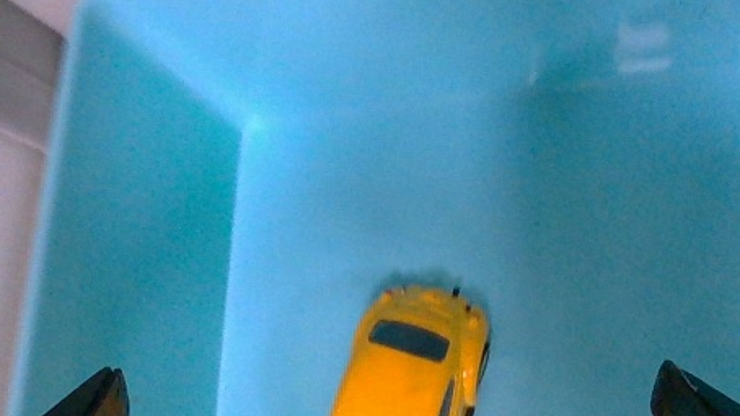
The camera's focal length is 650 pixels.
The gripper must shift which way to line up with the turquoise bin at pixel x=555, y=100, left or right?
right
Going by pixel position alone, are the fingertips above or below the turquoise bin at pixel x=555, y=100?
below
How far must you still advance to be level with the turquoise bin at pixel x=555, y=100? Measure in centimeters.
16.7
